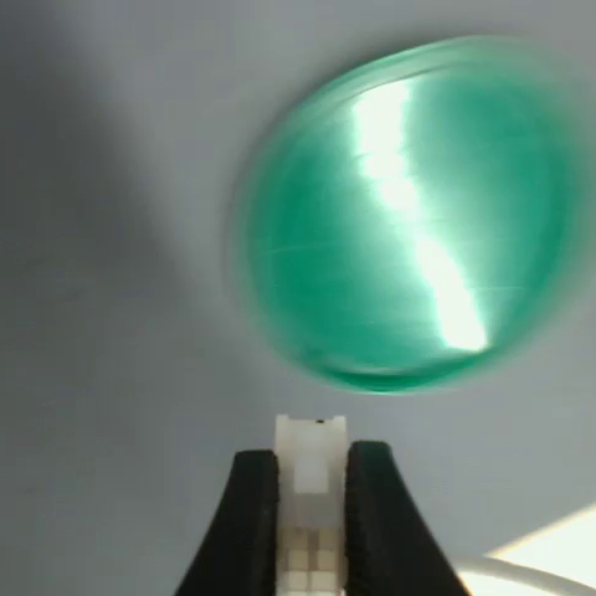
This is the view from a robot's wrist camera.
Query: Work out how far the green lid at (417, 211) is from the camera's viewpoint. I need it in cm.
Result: 20.1
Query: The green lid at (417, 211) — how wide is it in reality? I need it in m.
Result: 0.098
